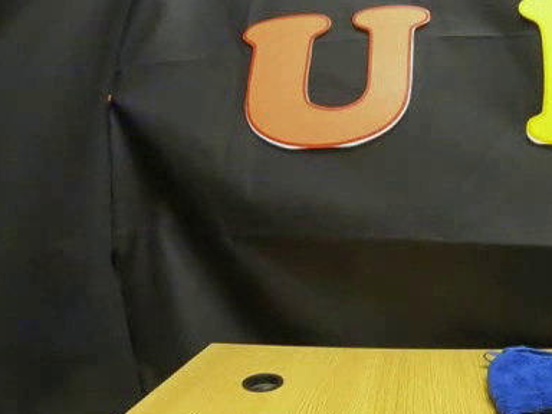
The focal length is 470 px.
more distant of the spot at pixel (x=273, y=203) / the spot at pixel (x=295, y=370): the spot at pixel (x=273, y=203)
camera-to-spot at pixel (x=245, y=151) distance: 739 millimetres
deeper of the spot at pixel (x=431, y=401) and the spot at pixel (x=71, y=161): the spot at pixel (x=71, y=161)
